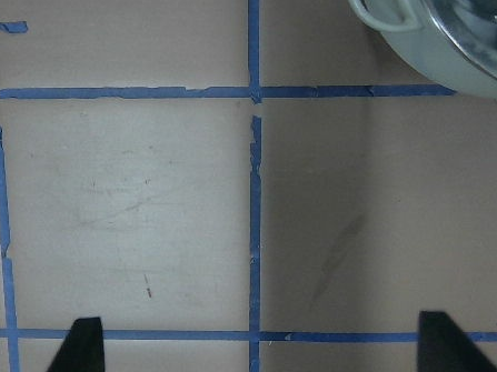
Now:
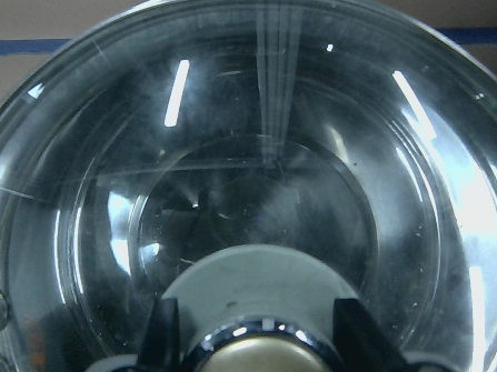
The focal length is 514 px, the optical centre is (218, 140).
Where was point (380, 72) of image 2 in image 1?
out of view
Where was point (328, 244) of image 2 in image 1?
out of view
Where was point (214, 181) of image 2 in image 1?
out of view
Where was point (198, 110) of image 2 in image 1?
out of view
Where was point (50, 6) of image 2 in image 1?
out of view
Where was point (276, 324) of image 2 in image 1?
out of view
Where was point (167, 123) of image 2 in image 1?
out of view
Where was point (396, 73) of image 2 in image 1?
out of view
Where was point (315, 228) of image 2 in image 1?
out of view
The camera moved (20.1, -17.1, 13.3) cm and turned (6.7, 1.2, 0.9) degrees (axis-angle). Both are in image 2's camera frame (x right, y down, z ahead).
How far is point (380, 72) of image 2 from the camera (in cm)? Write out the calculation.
Match in image 1: out of view, so can't triangulate
Estimated depth ≈ 20.4 cm
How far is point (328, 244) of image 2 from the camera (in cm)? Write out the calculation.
Match in image 1: out of view, so can't triangulate
Estimated depth ≈ 23.9 cm
